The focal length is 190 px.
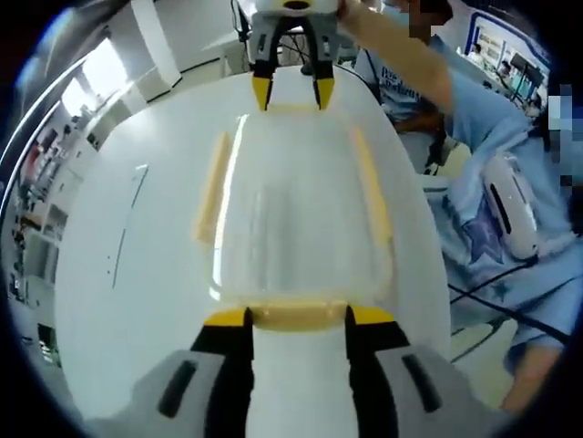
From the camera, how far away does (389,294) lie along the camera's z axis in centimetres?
20.5

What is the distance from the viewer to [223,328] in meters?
0.08

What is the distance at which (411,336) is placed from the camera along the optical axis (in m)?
0.17

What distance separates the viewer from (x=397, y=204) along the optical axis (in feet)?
0.85

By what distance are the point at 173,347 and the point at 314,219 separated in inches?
10.84

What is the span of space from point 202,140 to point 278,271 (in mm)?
339

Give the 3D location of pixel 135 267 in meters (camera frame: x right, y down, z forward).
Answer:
(-0.290, 0.090, 0.246)

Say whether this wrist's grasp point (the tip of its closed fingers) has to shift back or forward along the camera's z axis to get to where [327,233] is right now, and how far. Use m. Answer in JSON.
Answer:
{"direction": "forward", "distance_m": 0.096}

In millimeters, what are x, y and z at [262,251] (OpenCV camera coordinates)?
(-39, 38, 217)

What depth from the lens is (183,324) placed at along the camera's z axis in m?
0.20

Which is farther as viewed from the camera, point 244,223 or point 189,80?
point 189,80

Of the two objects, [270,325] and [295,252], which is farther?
[295,252]

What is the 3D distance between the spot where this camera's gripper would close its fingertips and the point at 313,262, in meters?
0.09

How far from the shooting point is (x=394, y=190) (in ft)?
0.88

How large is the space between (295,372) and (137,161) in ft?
1.97

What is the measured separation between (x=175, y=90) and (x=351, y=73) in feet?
12.51

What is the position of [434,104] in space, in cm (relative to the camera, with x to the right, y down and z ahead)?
(53.6, -44.1, 50.3)

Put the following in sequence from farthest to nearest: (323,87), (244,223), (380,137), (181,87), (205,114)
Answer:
1. (181,87)
2. (205,114)
3. (380,137)
4. (244,223)
5. (323,87)

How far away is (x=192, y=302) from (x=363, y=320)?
23.1 centimetres

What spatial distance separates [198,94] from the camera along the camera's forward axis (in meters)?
0.51

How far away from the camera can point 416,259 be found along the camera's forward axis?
219 mm

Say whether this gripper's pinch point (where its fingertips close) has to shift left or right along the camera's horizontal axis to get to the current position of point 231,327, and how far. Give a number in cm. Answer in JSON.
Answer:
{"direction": "left", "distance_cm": 3.0}

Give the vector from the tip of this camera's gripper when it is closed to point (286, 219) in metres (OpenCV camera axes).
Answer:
(-0.010, -0.049, 0.108)

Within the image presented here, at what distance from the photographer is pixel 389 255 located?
8.90 inches

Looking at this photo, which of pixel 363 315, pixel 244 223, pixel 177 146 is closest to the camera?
pixel 363 315

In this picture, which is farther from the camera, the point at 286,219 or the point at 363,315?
the point at 286,219
